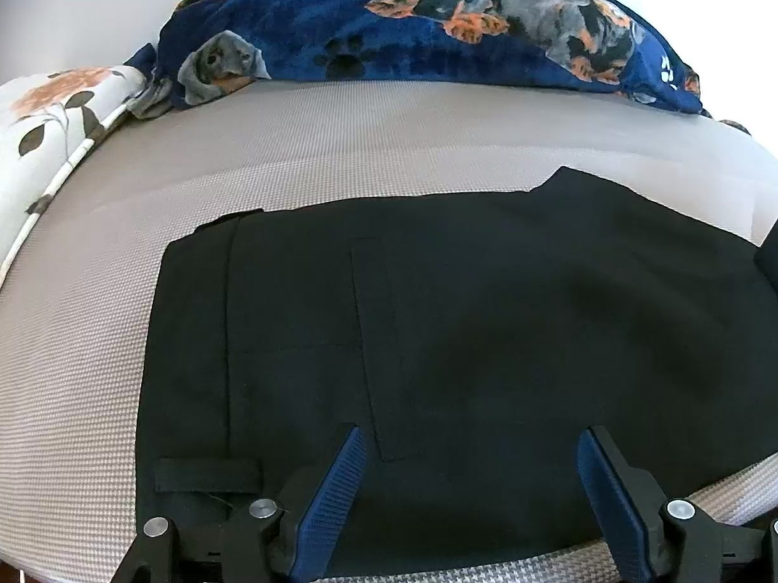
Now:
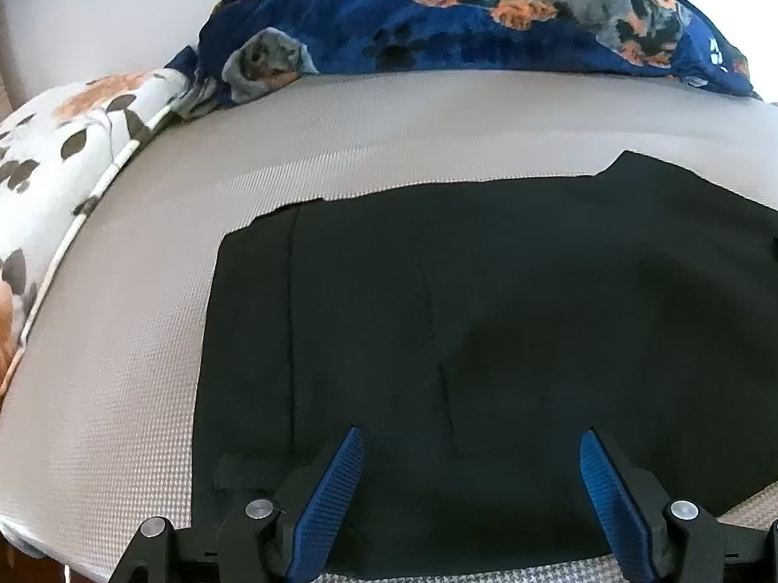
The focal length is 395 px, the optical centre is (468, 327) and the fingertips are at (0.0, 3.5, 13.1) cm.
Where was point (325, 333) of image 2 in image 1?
[256, 341]
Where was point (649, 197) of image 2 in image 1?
[586, 213]
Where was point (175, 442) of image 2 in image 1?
[119, 446]
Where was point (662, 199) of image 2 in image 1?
[599, 215]
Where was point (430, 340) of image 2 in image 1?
[359, 351]
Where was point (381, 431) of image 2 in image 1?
[314, 437]
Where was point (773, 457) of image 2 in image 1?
[706, 464]
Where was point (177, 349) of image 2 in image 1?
[120, 353]
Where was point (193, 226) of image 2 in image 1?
[140, 230]
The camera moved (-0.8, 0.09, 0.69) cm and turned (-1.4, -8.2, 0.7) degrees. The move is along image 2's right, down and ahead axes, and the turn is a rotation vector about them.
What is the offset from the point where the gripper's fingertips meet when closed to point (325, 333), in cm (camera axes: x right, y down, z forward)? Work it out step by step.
Same point in image 1: (256, 341)
Lens distortion: too large to triangulate
Depth: about 16.0 cm
Right of the camera: about -6.1 cm
Down from the camera: about 0.2 cm
From the fingertips = (right, down, depth) - fingertips = (-6.1, 0.2, 16.0) - (0.0, 3.5, 13.1) = (-6.1, -3.3, 2.9) cm
Would closing now pinch that exact spot? no
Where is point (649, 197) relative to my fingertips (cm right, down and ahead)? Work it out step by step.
Same point in image 1: (586, 213)
Lens distortion: too large to triangulate
Depth: about 23.0 cm
Right of the camera: about 11.9 cm
Down from the camera: about -8.6 cm
From the fingertips = (right, down, depth) - fingertips = (11.9, -8.6, 23.0) - (0.0, 3.5, 13.1) = (11.9, -12.1, 9.9) cm
Would closing now pinch that exact spot? no
